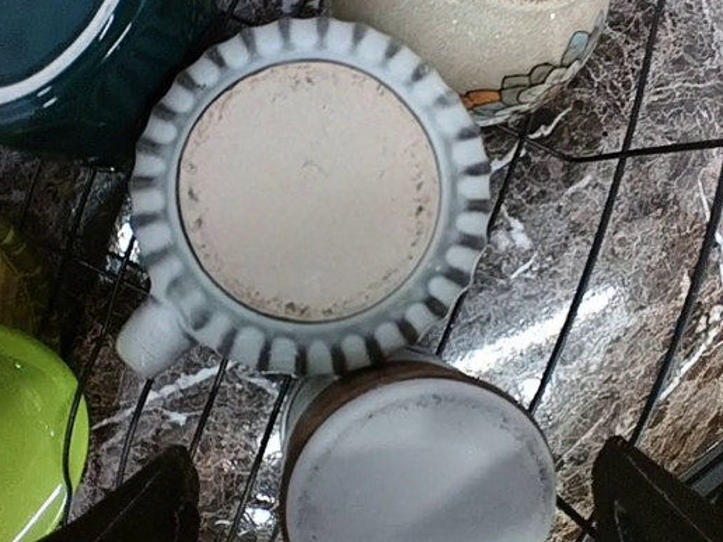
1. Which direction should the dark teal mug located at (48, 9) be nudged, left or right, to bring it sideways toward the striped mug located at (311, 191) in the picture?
right
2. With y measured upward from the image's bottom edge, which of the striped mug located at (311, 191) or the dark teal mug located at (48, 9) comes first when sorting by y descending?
the dark teal mug
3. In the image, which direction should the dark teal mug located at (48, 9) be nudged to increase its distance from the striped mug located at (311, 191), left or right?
left
